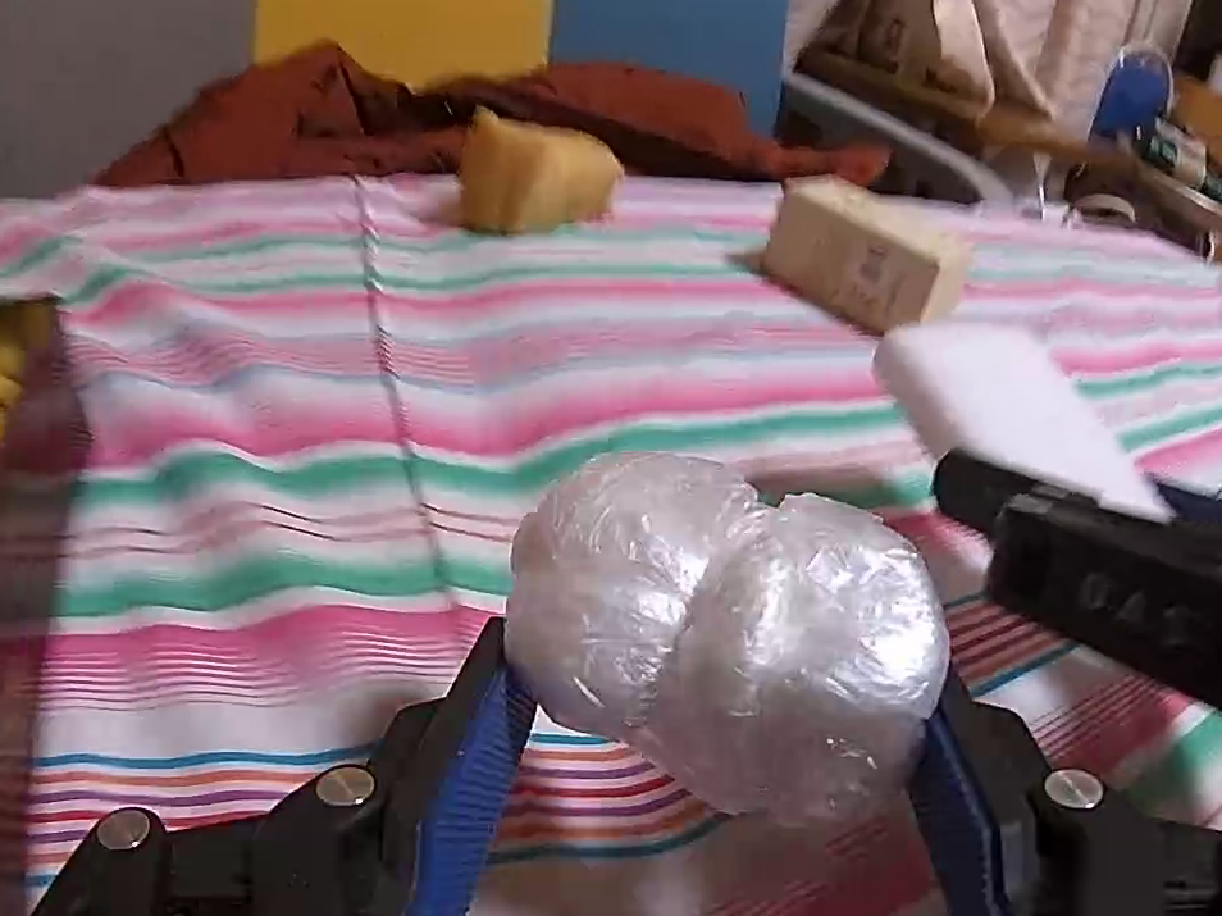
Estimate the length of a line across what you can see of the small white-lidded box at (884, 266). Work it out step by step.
Actual span ≈ 10.4 cm
Opposite edges: (775, 217), (957, 300)
Span in pixels = √((957 - 775)² + (300 - 217)²) = 200 px
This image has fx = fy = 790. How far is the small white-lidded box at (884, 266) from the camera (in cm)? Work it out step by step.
Depth = focal length · actual span / span in pixels = 790 · 10.4 / 200 = 41.1 cm
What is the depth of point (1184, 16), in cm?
187.1
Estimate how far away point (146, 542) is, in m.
0.18
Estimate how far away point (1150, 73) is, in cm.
178.2
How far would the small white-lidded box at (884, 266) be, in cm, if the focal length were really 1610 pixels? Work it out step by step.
Depth = focal length · actual span / span in pixels = 1610 · 10.4 / 200 = 83.7 cm
